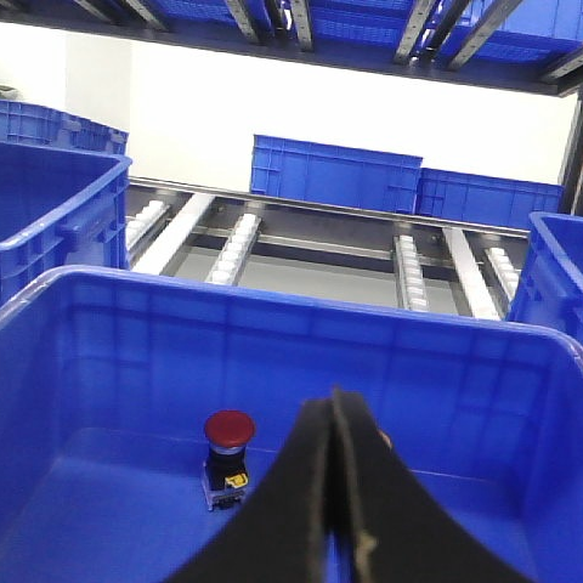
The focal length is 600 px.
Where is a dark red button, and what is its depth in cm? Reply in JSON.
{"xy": [228, 428], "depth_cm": 46.5}
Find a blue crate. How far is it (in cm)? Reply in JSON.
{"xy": [290, 169], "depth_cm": 150.5}
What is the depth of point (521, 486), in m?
0.520
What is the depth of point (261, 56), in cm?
200.7
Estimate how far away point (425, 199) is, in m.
1.839
